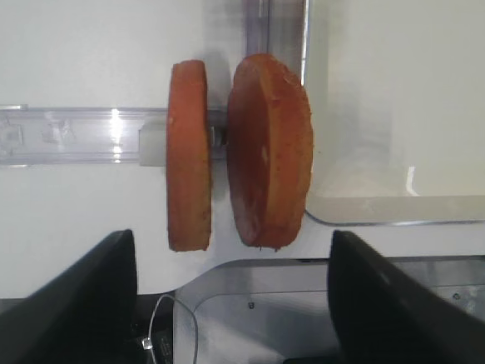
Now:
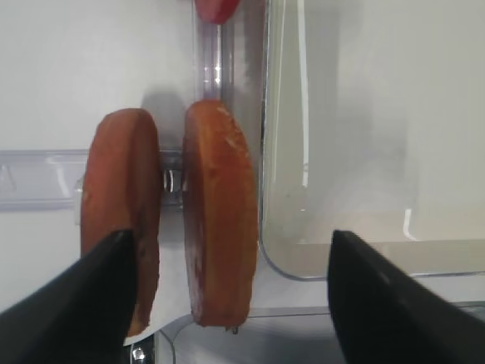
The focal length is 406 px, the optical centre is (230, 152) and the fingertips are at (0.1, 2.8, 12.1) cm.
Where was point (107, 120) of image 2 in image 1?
[179, 65]
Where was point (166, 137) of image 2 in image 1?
[211, 97]
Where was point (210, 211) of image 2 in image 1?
[274, 134]
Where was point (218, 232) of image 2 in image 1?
[281, 151]
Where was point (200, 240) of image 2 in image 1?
[263, 163]
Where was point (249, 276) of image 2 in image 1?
[304, 192]
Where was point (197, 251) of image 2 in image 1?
[252, 182]
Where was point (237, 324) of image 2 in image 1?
[286, 243]
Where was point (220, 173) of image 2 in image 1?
[282, 103]
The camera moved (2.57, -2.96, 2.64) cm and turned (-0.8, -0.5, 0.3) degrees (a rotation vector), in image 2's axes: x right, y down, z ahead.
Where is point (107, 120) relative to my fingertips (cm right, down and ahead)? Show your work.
Match in image 1: (179, 65)
Lens distortion: small
Corrected for the turn = (179, 65) rotated by (0.8, 0.5, -0.3) degrees = (182, 59)
Shift in x = 182 - 107 = 75 px
Pixels from centre = 182 - 230 = -48 px
Depth = (focal length * move right - pixels from centre * move ahead) / shift = (406 * 2.57 - (-48) * 2.64) / 75 = (1043.42 - (-126.72)) / 75 = 1170.14 / 75 = 15.6 cm
Right of the camera = (x - centre x) * depth / focal length = (107 - 230) * 15.6 / 406 = -4.7 cm
Down from the camera = (y - centre y) * depth / focal length = (120 - 152) * 15.6 / 406 = -1.2 cm
Offset = (right, down, depth) - fingertips = (-4.7, -1.2, 15.6) - (0.1, 2.8, 12.1) = (-4.8, -4.0, 3.5) cm
Is that point where the fingertips would close? no
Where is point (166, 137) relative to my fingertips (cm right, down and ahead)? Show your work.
Match in image 1: (211, 97)
Lens distortion: small
Corrected for the turn = (211, 97) rotated by (0.8, 0.5, -0.3) degrees = (214, 91)
Shift in x = 214 - 166 = 48 px
Pixels from centre = 214 - 230 = -16 px
Depth = (focal length * move right - pixels from centre * move ahead) / shift = (406 * 2.57 - (-16) * 2.64) / 48 = (1043.42 - (-42.24)) / 48 = 1085.66 / 48 = 22.6 cm
Right of the camera = (x - centre x) * depth / focal length = (166 - 230) * 22.6 / 406 = -3.6 cm
Down from the camera = (y - centre y) * depth / focal length = (137 - 152) * 22.6 / 406 = -0.8 cm
Offset = (right, down, depth) - fingertips = (-3.6, -0.8, 22.6) - (0.1, 2.8, 12.1) = (-3.7, -3.6, 10.5) cm
Is that point where the fingertips would close? no
